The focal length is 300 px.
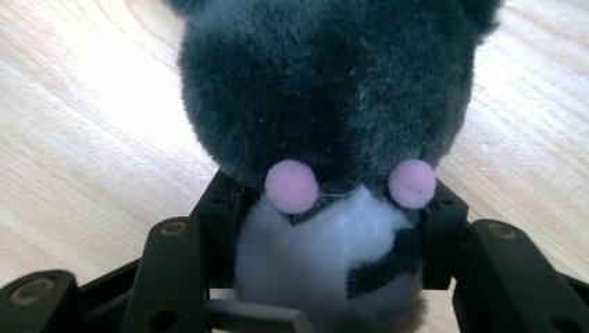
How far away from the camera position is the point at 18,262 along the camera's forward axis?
130mm

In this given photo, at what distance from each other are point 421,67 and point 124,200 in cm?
11.9

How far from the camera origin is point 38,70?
0.381 feet

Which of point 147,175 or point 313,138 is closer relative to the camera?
point 313,138

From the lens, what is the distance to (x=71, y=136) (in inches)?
4.72

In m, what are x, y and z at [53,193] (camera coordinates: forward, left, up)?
(0.124, 0.100, -0.011)

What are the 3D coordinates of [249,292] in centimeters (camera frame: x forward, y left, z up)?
(7.7, 1.1, -3.2)

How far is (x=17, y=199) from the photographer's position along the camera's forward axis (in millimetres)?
125

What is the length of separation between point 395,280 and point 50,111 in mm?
138

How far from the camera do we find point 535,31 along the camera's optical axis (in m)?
0.107

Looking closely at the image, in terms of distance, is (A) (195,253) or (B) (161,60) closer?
(A) (195,253)

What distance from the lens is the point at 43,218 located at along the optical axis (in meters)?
0.126

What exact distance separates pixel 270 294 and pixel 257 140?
38mm

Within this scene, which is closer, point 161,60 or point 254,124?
point 254,124

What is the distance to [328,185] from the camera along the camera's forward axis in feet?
0.229

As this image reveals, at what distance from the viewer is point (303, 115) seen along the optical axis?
0.066 meters

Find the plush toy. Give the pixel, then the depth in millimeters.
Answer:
(327, 97), 65 millimeters
